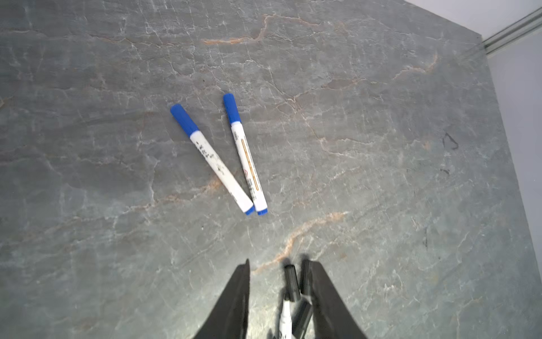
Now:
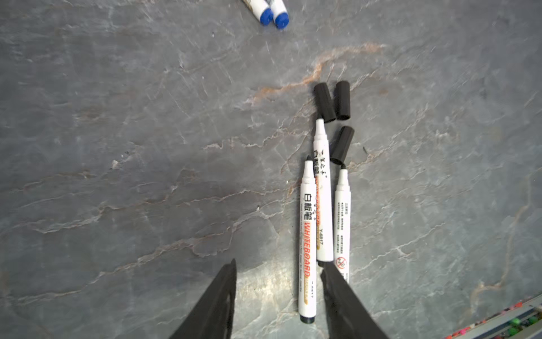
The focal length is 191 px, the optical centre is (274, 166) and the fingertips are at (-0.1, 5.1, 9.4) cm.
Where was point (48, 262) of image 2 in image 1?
out of view
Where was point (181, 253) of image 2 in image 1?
out of view
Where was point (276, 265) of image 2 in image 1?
out of view
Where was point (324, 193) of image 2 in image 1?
out of view
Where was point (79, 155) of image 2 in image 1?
out of view
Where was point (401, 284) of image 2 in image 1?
out of view
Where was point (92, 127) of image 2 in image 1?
[86, 337]
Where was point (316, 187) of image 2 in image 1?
out of view
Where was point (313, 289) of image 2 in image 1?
out of view
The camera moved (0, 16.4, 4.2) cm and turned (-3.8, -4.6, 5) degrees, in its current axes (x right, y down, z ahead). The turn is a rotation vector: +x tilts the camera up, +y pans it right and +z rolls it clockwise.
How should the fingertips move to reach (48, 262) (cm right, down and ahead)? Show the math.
In image 1: out of view, so can't triangulate
Depth ≈ 12.4 cm
Right of the camera ≈ -14.7 cm
Down from the camera ≈ 5.8 cm
Offset = (right, down, depth) - fingertips = (-14.7, 5.8, 12.4) - (-0.1, 5.1, 9.4) = (-14.6, 0.7, 3.0) cm
Between the fingers? no
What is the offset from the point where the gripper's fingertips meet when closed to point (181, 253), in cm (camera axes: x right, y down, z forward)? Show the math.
In image 1: out of view, so can't triangulate
Depth ≈ 14.3 cm
Right of the camera ≈ -7.0 cm
Down from the camera ≈ 6.1 cm
Offset = (right, down, depth) - fingertips = (-7.0, 6.1, 14.3) - (-0.1, 5.1, 9.4) = (-6.9, 1.0, 4.9) cm
Between the fingers? no
